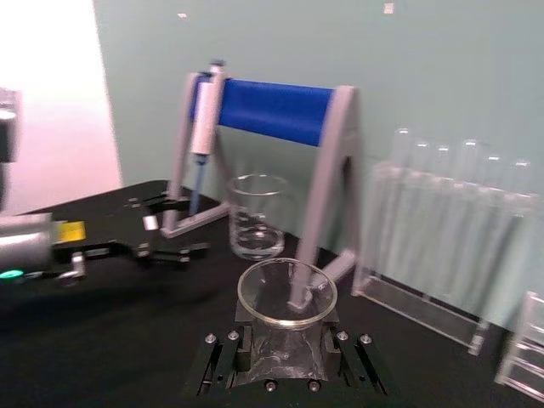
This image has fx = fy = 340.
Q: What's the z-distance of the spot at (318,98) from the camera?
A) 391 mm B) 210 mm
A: A
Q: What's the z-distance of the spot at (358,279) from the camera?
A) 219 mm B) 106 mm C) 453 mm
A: C
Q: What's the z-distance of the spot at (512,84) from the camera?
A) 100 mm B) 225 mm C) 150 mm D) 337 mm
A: D
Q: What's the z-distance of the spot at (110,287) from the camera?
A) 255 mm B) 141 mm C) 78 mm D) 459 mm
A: D
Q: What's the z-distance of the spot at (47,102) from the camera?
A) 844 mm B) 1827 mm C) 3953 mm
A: A
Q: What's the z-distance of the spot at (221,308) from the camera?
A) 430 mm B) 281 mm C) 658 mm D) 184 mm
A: A
